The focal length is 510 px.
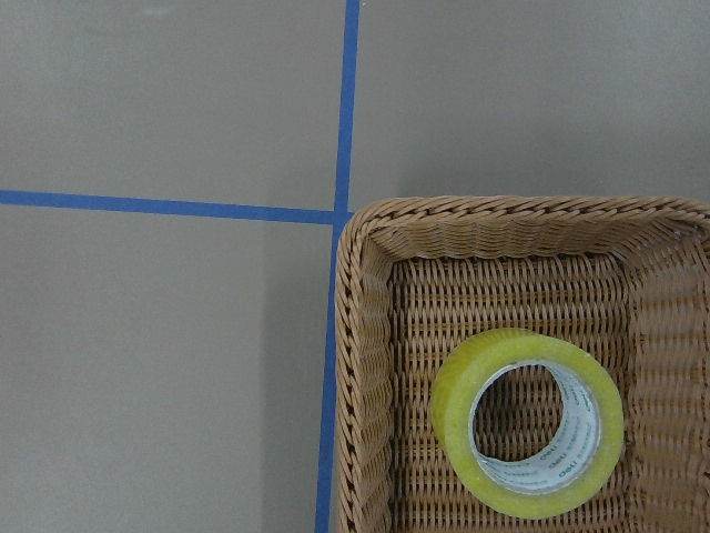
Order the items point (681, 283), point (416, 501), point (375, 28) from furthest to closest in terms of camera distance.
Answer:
1. point (375, 28)
2. point (416, 501)
3. point (681, 283)

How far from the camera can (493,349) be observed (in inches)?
12.34

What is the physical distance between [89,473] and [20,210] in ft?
0.638

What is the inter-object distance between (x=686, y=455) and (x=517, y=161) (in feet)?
0.739

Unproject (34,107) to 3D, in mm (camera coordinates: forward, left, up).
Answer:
(373, 233, 117)

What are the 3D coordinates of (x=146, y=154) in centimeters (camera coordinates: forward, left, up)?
(37.4, 15.1, 8.3)

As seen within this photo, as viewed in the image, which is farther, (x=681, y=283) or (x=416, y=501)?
(x=416, y=501)

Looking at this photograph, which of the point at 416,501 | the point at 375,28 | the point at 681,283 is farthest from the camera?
the point at 375,28

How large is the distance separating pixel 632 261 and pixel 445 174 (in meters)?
0.144

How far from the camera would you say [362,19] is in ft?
1.258

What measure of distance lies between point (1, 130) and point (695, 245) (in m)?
0.480

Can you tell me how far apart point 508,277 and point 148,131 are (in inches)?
11.05

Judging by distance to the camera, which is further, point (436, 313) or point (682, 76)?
point (682, 76)

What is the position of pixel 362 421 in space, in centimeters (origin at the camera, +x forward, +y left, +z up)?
(31.5, -0.4, -9.4)

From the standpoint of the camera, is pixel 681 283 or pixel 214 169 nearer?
pixel 681 283

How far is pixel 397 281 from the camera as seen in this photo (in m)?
0.365

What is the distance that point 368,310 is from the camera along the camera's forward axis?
33.3cm

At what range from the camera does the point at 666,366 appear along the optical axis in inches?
13.33

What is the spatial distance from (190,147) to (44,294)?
148mm

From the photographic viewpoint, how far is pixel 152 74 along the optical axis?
1.236 feet

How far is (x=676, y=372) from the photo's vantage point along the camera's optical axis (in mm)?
333

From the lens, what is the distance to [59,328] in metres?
0.368

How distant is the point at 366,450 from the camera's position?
322 mm
